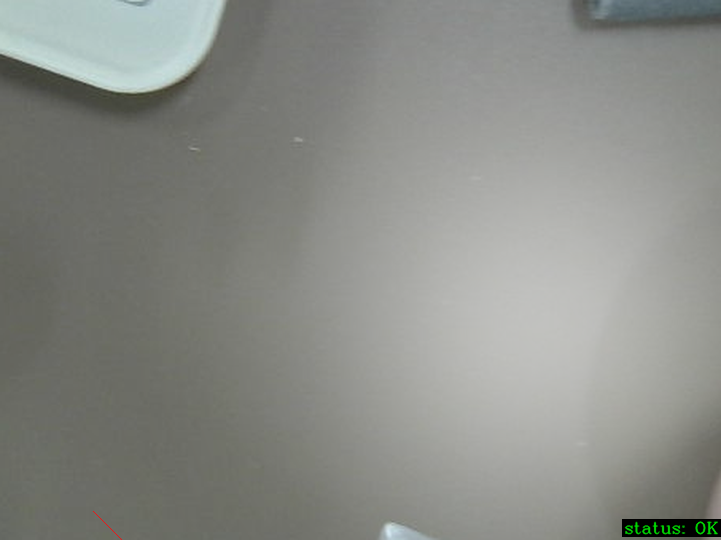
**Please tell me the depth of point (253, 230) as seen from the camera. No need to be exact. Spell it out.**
thirty centimetres

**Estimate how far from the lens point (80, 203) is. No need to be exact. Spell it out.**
twenty-nine centimetres

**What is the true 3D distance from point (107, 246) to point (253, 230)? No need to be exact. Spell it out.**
six centimetres

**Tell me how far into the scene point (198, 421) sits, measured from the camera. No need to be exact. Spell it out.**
thirty centimetres

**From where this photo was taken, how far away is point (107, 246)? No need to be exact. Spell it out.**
twenty-nine centimetres

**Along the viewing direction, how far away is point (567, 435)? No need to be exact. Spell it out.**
thirty-two centimetres

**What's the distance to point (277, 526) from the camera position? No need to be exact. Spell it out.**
thirty-one centimetres

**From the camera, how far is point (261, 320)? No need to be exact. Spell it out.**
thirty centimetres

